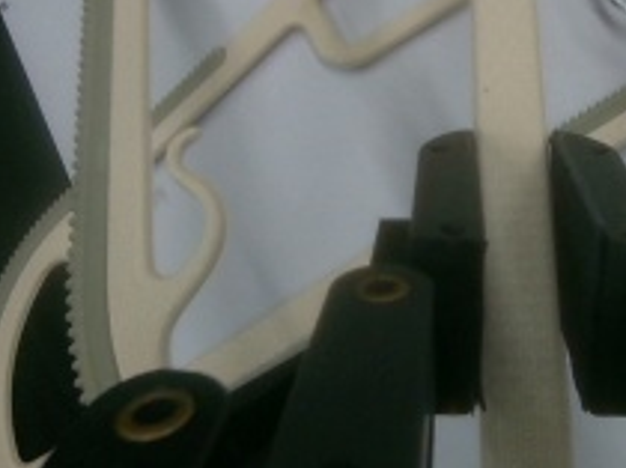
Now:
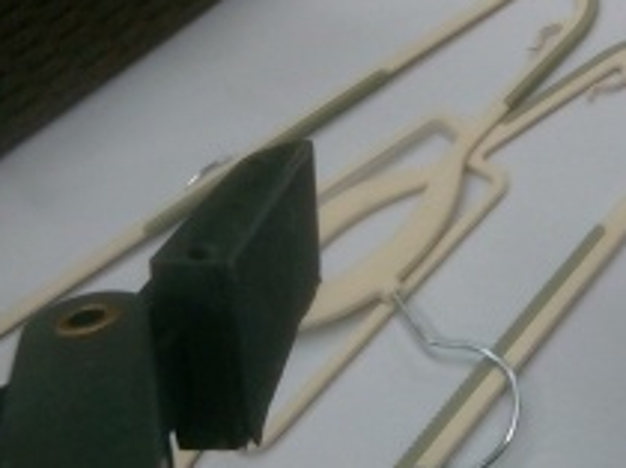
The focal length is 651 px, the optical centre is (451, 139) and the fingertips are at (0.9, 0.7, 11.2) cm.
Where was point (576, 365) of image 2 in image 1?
out of view
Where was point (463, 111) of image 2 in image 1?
out of view
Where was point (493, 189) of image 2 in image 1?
out of view
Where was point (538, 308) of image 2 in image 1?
out of view
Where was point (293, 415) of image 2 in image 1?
[398, 39]
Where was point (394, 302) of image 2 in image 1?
out of view
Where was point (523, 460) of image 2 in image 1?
out of view
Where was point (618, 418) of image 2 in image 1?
out of view
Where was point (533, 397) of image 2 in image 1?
out of view
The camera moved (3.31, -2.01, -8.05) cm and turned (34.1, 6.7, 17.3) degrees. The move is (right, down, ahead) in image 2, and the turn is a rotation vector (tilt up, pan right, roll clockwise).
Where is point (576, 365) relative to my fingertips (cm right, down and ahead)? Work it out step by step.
Same point in image 1: out of view, so can't triangulate
Depth ≈ 22.9 cm
Right of the camera = (x − centre x) × depth ÷ focal length = (576 − 451) × 22.9 ÷ 651 = 4.4 cm
Down from the camera = (y − centre y) × depth ÷ focal length = (365 − 139) × 22.9 ÷ 651 = 7.9 cm
Offset = (right, down, depth) − fingertips = (4.4, 7.9, 22.9) − (0.9, 0.7, 11.2) = (3.5, 7.2, 11.7) cm
Between the fingers? no
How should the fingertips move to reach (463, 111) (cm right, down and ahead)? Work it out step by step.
Same point in image 1: out of view, so can't triangulate
Depth ≈ 33.5 cm
Right of the camera = (x − centre x) × depth ÷ focal length = (463 − 451) × 33.5 ÷ 651 = 0.6 cm
Down from the camera = (y − centre y) × depth ÷ focal length = (111 − 139) × 33.5 ÷ 651 = -1.4 cm
Offset = (right, down, depth) − fingertips = (0.6, -1.4, 33.5) − (0.9, 0.7, 11.2) = (-0.3, -2.1, 22.3) cm
Between the fingers? no
